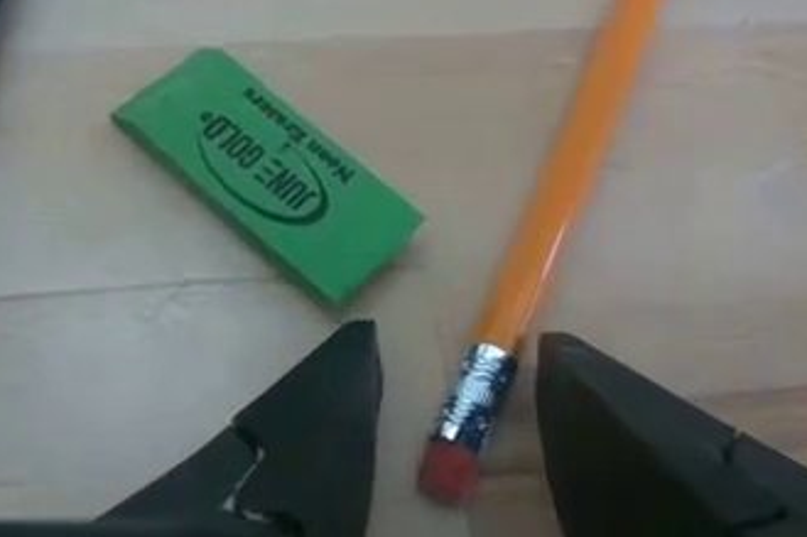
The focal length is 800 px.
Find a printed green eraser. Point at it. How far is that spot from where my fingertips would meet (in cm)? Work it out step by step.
Where the fingertips would meet: pixel (457, 355), depth ≈ 10.9 cm
Printed green eraser: pixel (268, 175), depth ≈ 10.4 cm
Forward = object depth - fingertip depth = 10.4 - 10.9 = -0.5 cm
Right of the fingertips ≈ -2.5 cm
Down from the fingertips ≈ -2.4 cm
Distance = √(forward² + right² + down²) = √((-0.5)² + (-2.5)² + (-2.4)²) = 3.5 cm
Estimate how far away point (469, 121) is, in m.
0.117
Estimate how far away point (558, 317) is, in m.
0.106
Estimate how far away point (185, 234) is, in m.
0.104
